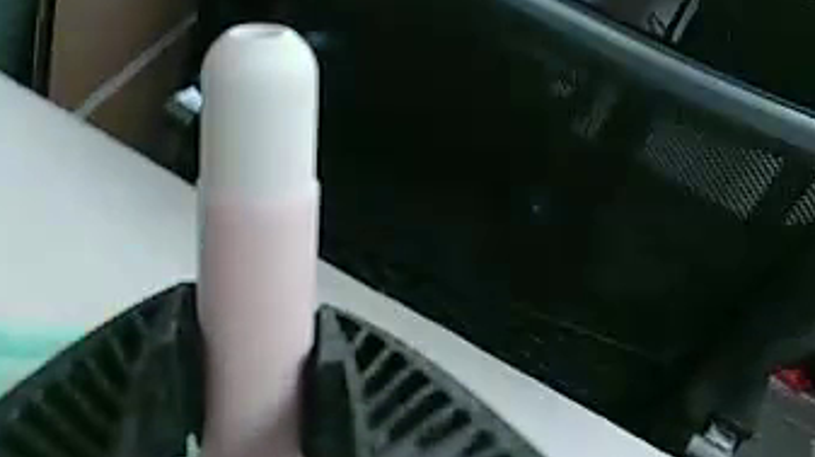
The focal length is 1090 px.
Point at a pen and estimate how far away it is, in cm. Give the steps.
Location: (257, 172)
Opposite edges: (203, 375), (302, 376)
Span in pixels = √((302 - 203)² + (376 - 375)²) = 99 px
Physical span ≈ 1.2 cm
Depth = focal length × physical span / span in pixels = 1090 × 1.2 / 99 = 13.2 cm
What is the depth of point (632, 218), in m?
0.715
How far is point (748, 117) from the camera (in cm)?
60.5
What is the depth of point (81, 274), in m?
0.581
